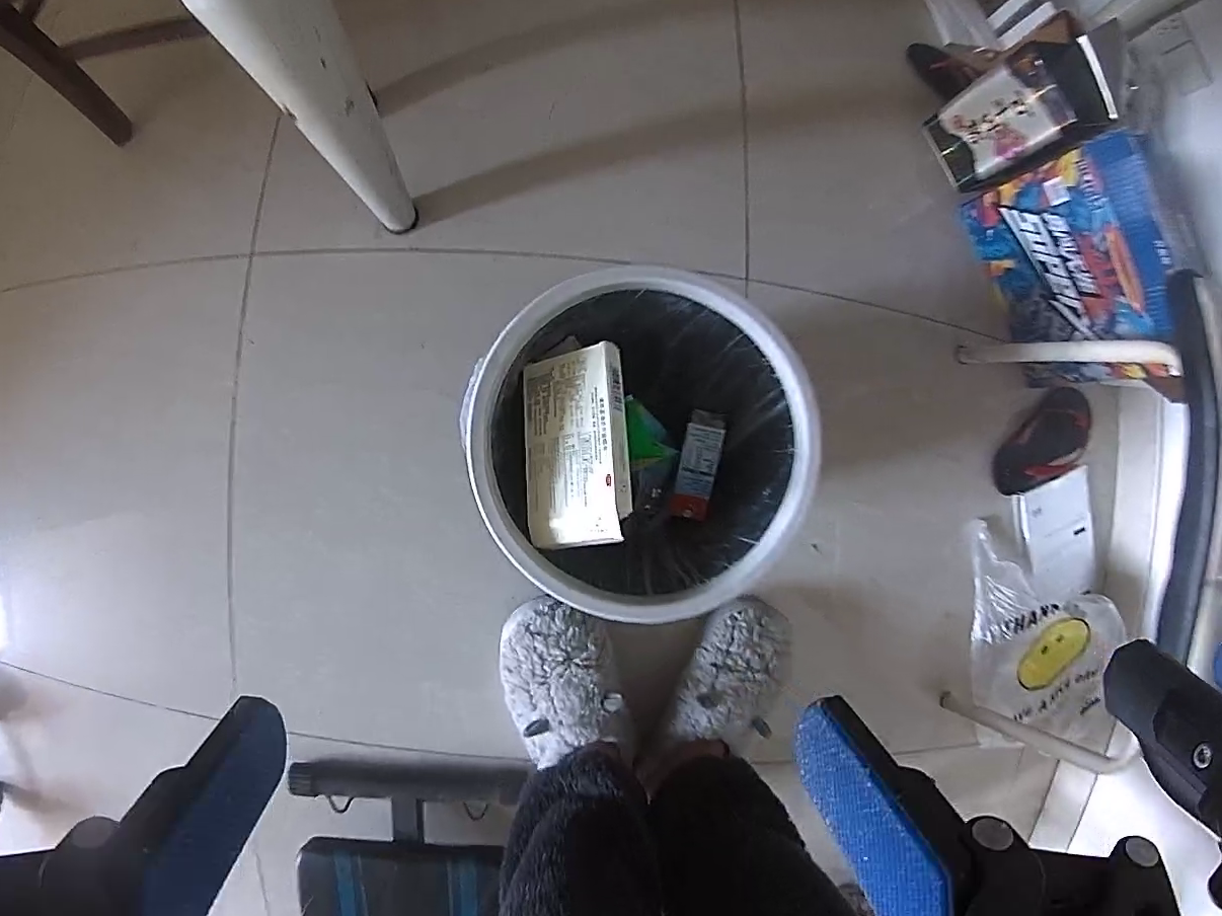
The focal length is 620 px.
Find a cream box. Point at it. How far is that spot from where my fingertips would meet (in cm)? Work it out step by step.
Where the fingertips would meet: at (537, 682), depth ≈ 13.1 cm
Cream box: at (570, 451), depth ≈ 41.8 cm
Forward = object depth − fingertip depth = 41.8 − 13.1 = 28.7 cm
Right of the fingertips ≈ 2.2 cm
Down from the fingertips ≈ -8.2 cm
Straight-line distance = √(forward² + right² + down²) = √(28.7² + 2.2² + (-8.2)²) = 29.9 cm
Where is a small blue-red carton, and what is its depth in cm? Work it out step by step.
Location: (697, 466)
Edges: (685, 518), (710, 414)
Span in the image = √((710 − 685)² + (518 − 414)²) = 107 px
Physical span ≈ 9.4 cm
Depth = focal length × physical span ÷ span in the image = 620 × 9.4 ÷ 107 = 54.5 cm
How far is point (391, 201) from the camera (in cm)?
55.0
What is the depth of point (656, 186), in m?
0.645
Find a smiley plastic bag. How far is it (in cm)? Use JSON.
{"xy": [1039, 654], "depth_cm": 60.9}
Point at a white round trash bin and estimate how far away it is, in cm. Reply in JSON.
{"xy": [804, 461], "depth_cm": 41.5}
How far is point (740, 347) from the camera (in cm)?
43.3
